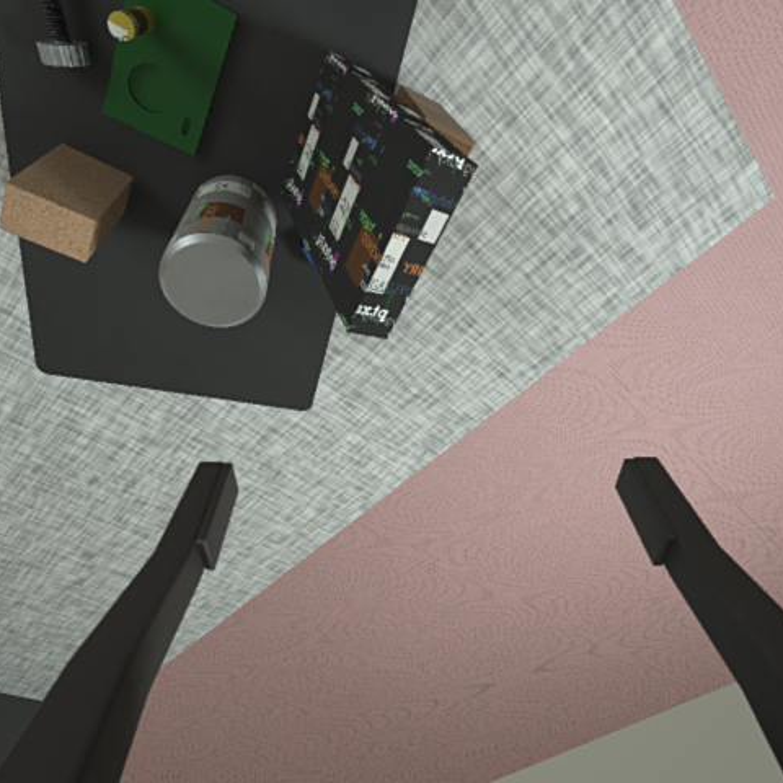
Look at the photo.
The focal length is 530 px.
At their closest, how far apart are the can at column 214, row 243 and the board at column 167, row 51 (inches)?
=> 0.7 inches.
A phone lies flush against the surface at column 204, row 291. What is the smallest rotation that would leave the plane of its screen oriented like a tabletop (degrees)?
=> 0 degrees.
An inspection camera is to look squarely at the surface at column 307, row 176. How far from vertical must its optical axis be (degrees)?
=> 75 degrees.
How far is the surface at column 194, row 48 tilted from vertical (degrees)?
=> 90 degrees.
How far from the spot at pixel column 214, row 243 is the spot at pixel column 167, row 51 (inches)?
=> 5.7 inches.
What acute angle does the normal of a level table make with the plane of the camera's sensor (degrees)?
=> 51 degrees.
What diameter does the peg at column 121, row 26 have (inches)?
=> 0.5 inches.
